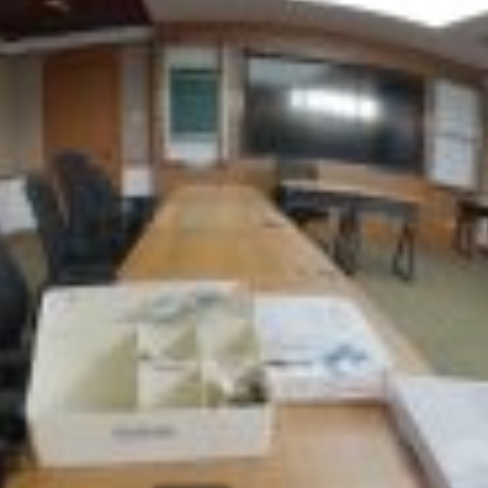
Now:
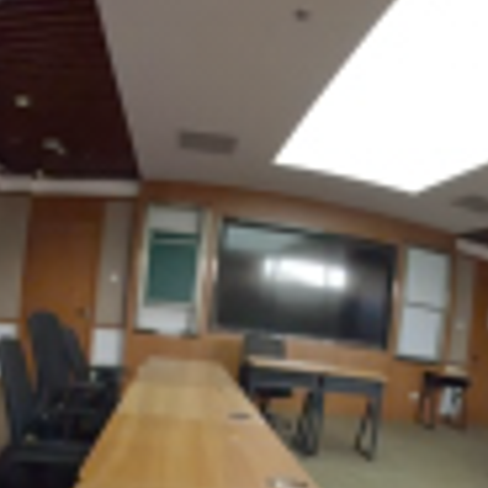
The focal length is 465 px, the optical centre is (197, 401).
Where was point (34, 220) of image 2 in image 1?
[48, 74]
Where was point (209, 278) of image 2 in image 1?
[235, 110]
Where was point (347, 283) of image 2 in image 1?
[378, 113]
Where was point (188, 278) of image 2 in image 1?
[213, 111]
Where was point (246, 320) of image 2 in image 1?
[277, 148]
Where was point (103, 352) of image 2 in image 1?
[134, 186]
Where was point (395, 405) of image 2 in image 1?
[432, 232]
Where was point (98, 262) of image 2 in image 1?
[119, 105]
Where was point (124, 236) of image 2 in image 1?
[143, 76]
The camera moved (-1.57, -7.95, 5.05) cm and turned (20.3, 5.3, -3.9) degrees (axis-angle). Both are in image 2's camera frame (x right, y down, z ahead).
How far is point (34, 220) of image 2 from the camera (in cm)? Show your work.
In image 1: (48, 74)
Lens distortion: too large to triangulate
Estimated depth ≈ 498.6 cm
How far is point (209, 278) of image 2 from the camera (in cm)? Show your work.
In image 1: (235, 110)
Lens distortion: too large to triangulate
Estimated depth ≈ 513.7 cm
